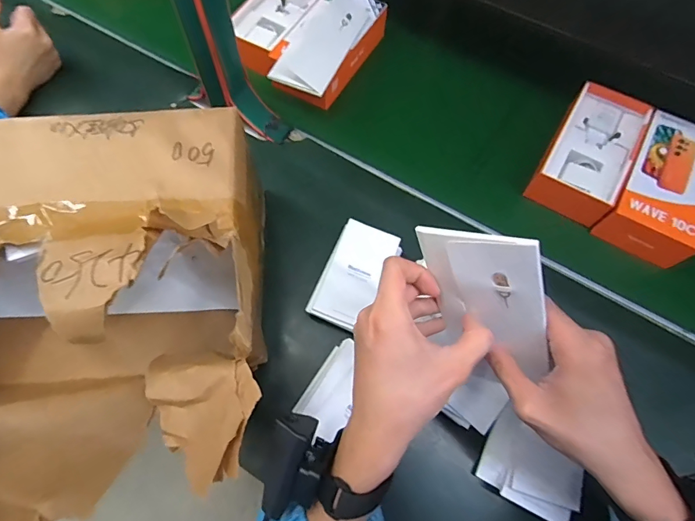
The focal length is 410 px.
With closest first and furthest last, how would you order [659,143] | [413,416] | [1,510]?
1. [413,416]
2. [1,510]
3. [659,143]

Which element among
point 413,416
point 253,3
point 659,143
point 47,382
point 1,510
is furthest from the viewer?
point 253,3

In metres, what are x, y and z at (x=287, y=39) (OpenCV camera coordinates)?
(-0.091, -0.328, 0.607)

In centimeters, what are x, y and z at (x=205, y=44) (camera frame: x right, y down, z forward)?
(-16.6, -25.0, 47.0)

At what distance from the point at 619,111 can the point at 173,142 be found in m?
0.590

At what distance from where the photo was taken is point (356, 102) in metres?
0.598

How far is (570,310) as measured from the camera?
49.7cm

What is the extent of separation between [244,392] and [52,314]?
0.155 meters

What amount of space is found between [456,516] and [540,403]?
224 millimetres

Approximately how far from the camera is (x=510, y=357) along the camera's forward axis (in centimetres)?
32.9

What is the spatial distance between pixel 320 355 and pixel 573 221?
375 mm

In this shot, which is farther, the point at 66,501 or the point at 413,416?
the point at 66,501

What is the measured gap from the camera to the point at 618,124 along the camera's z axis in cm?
58.8

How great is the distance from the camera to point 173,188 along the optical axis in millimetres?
379

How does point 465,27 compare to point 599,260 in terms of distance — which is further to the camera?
point 465,27

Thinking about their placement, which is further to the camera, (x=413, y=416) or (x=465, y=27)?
(x=465, y=27)

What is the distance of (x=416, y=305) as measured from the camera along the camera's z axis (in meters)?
0.343

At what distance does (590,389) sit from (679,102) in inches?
29.05

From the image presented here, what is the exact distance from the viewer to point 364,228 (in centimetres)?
49.9

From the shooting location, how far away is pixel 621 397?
0.287 metres

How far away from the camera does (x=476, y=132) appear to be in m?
0.566

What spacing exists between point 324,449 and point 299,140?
0.424m

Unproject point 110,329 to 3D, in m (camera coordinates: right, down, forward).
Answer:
(-0.285, 0.084, 0.483)
